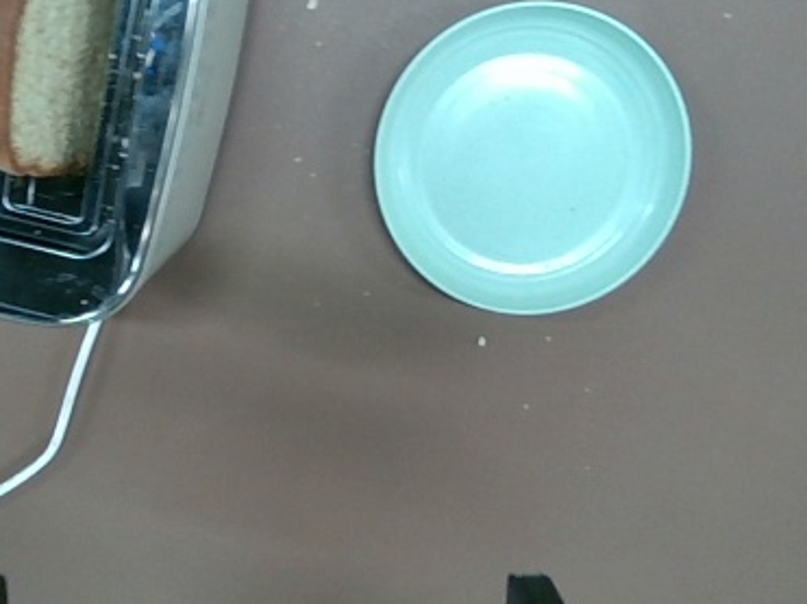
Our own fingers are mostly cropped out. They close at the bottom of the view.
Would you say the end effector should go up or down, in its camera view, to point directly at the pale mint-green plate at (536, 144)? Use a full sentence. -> In the camera picture, the vertical way to aim at the pale mint-green plate is up.
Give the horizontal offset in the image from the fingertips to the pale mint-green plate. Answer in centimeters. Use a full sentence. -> To line the gripper up with the pale mint-green plate, it needs to move 15.4 centimetres right.
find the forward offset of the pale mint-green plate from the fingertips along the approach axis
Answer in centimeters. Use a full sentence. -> The forward distance from the fingertips along the gripper's axis to the pale mint-green plate is 39.6 centimetres.
